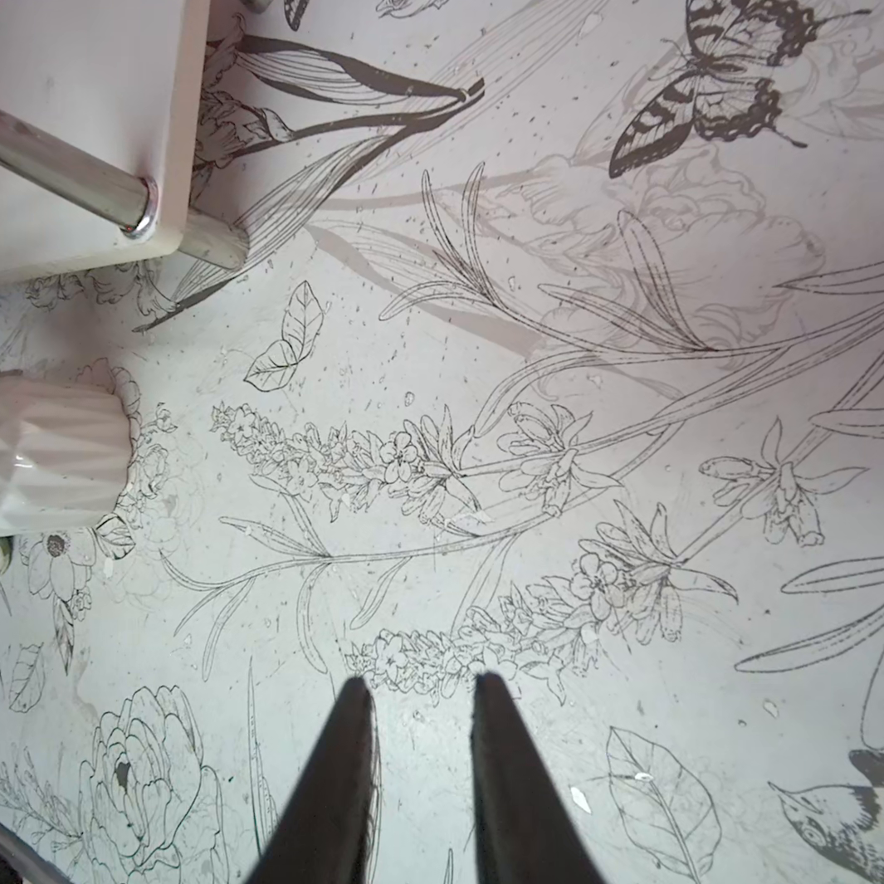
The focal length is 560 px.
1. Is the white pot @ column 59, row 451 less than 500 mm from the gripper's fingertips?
Yes.
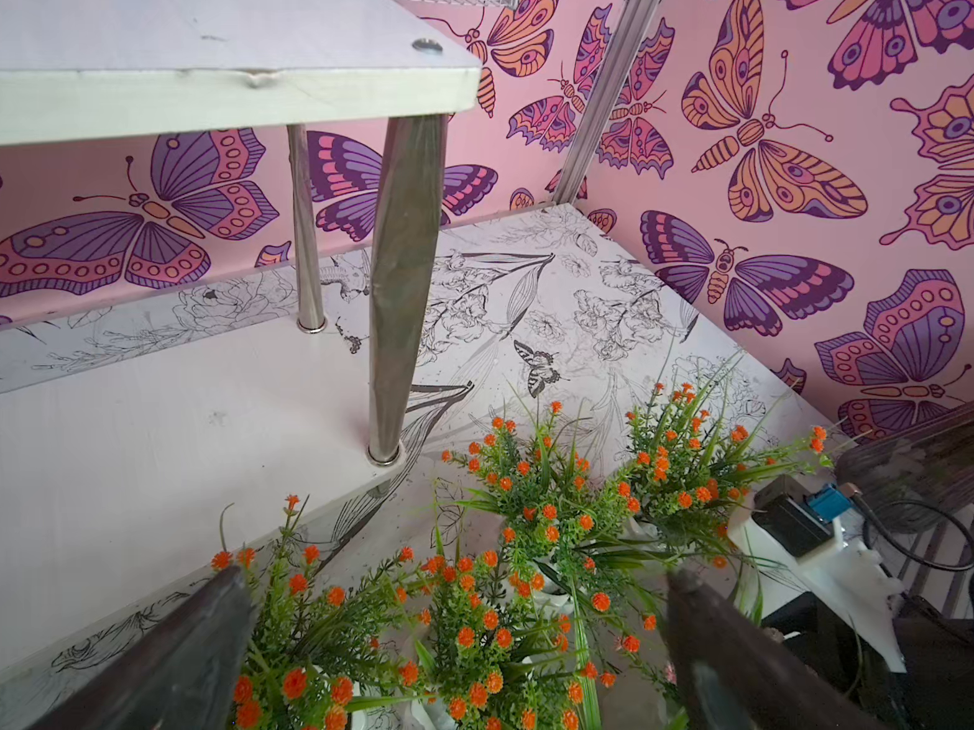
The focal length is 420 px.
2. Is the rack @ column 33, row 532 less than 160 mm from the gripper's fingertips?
No.
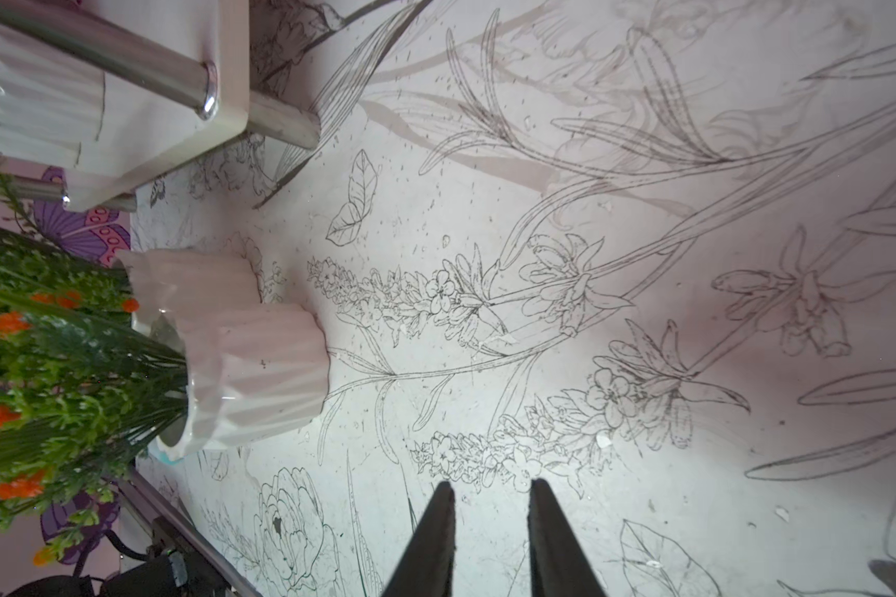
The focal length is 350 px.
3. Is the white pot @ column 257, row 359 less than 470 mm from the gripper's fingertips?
Yes.
